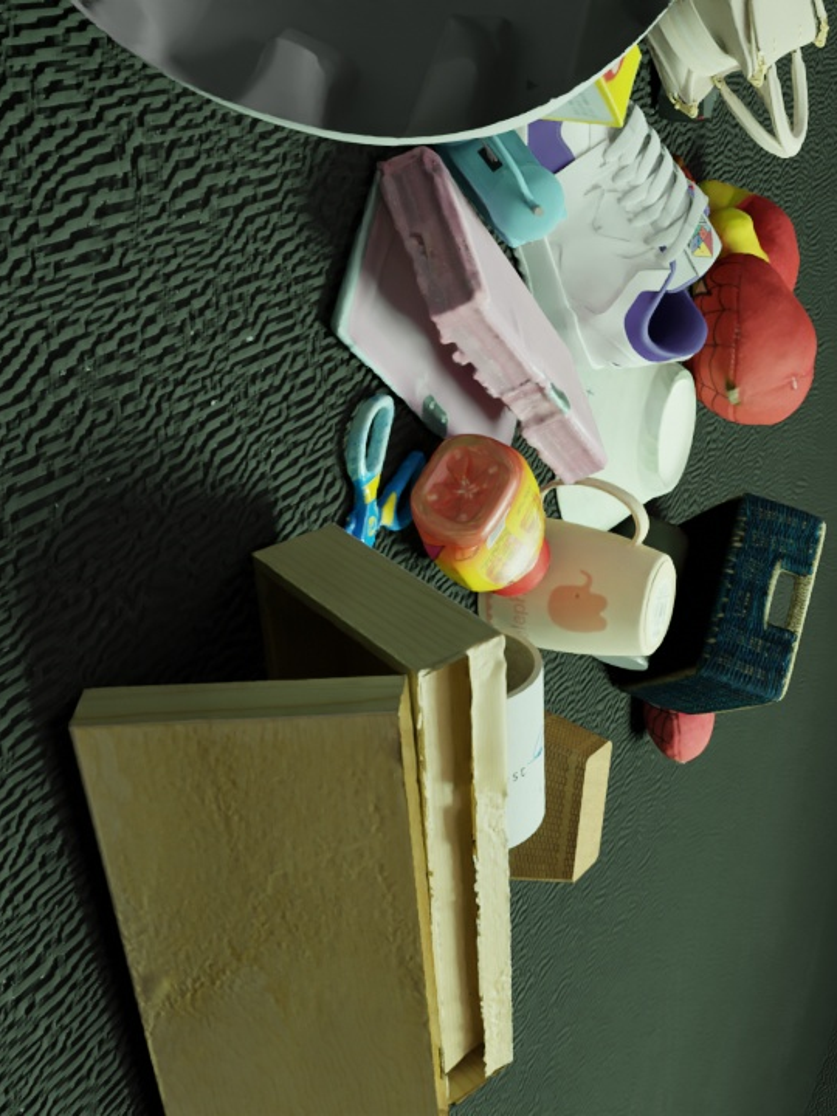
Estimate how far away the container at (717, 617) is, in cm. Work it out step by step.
Edge pixels: (761, 496), (685, 714)
Actual span ≈ 17.9 cm
Span in the image = sqrt((761 - 685)^2 + (714 - 496)^2) = 231 px
Focal length ≈ 1420 px
Depth = focal length * actual span / span in the image = 1420 * 17.9 / 231 = 110.0 cm
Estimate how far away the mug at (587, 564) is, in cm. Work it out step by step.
Edge pixels: (641, 502), (540, 648)
Actual span ≈ 11.0 cm
Span in the image = sqrt((641 - 540)^2 + (648 - 502)^2) = 178 px
Depth = focal length * actual span / span in the image = 1420 * 11.0 / 178 = 87.8 cm
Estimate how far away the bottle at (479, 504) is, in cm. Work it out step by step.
Edge pixels: (478, 434), (478, 593)
Actual span ≈ 8.7 cm
Span in the image = 593 - 434 = 159 px
Depth = focal length * actual span / span in the image = 1420 * 8.7 / 159 = 77.7 cm
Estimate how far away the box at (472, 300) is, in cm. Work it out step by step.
Edge pixels: (378, 166), (586, 478)
Actual span ≈ 19.7 cm
Span in the image = sqrt((586 - 378)^2 + (478 - 166)^2) = 375 px
Depth = focal length * actual span / span in the image = 1420 * 19.7 / 375 = 74.6 cm
